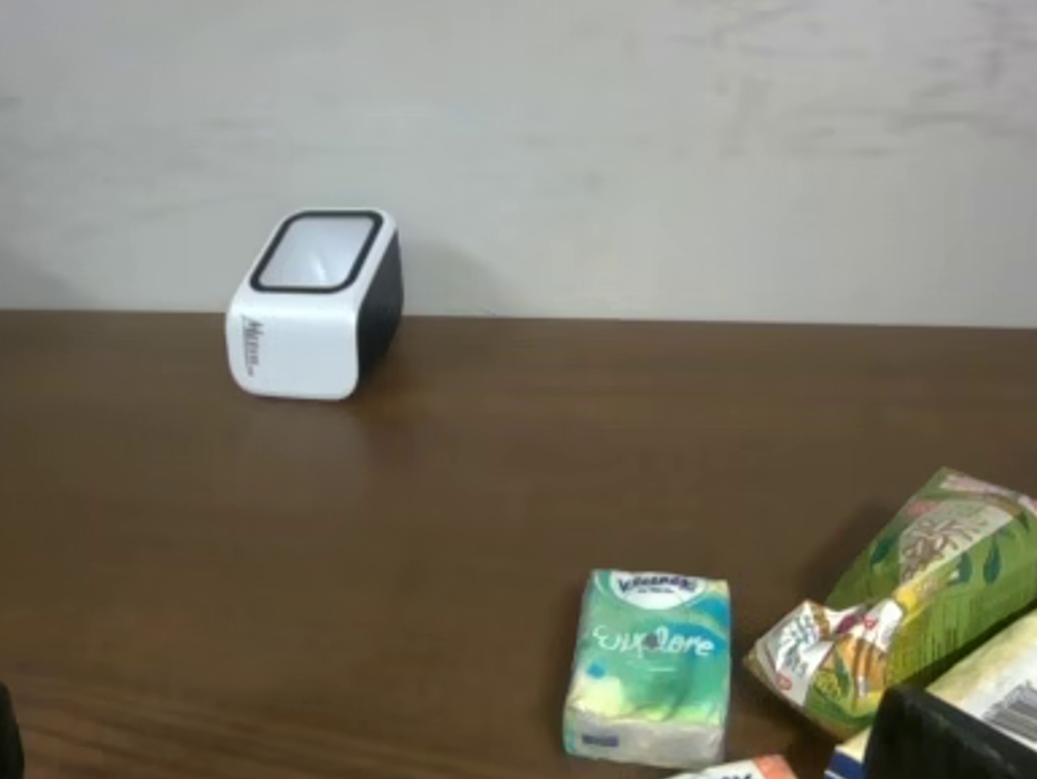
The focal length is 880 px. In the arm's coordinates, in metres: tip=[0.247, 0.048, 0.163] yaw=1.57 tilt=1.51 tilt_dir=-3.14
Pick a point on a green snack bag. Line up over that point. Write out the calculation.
Green snack bag: at (971, 553)
Going straight down, the gripper lands: below the image
Offset right in the image ≈ 0.166 m
Offset up in the image ≈ 0.166 m
Image right, in the arm's axes = (cos(yaw), sin(yaw)) = (cos(1.57), sin(1.57)) = (0.001, 1.000)
Image up, in the arm's axes = (-sin(yaw), cos(yaw)) = (-1.000, 0.001)
Move = offset right · image right + offset up · image up = 0.166 · (0.001, 1.000) + 0.166 · (-1.000, 0.001) = (-0.166, 0.166) m
New position = tip + move = (0.247, 0.048) + (-0.166, 0.166) = (0.081, 0.214) m
Length of the move = √((-0.166)² + 0.166²) = 0.235 m
Lined up to begin with (within 0.02 m)? 0.235 ≥ 0.02, so no
